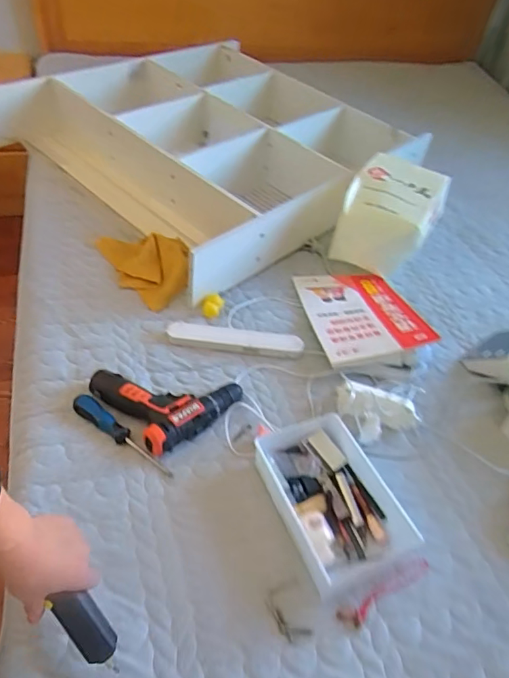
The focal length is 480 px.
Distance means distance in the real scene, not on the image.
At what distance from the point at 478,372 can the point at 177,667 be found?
27.13 inches

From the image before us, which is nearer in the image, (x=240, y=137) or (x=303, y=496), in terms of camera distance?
(x=303, y=496)

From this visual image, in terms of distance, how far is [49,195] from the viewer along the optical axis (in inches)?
44.03

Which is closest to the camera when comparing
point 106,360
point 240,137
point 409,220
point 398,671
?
point 398,671

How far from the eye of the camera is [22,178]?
5.090 feet

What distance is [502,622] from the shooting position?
1.961 feet

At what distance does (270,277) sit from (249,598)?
65.9 cm

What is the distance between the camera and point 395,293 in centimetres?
102.4

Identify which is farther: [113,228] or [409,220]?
[113,228]

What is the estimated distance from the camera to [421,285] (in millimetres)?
1105

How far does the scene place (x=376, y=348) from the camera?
86.5 cm

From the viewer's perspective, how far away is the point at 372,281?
1049mm

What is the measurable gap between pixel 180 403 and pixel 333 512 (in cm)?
28.4

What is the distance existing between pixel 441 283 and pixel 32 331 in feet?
2.89

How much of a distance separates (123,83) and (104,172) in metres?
0.41

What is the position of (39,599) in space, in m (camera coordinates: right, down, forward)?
(-0.198, 0.240, 0.439)

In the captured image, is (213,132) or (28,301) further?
(213,132)

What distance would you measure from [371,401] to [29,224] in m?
0.82

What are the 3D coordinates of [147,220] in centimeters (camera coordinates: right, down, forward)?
(-26.4, -29.4, 117.8)

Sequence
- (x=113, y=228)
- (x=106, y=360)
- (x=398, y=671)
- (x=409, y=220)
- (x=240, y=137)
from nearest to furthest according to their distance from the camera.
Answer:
1. (x=398, y=671)
2. (x=106, y=360)
3. (x=409, y=220)
4. (x=113, y=228)
5. (x=240, y=137)

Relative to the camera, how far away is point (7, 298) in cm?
147.6

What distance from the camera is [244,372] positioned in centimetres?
86.4

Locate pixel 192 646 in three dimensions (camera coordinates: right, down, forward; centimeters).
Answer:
(-7.1, 35.1, 54.3)
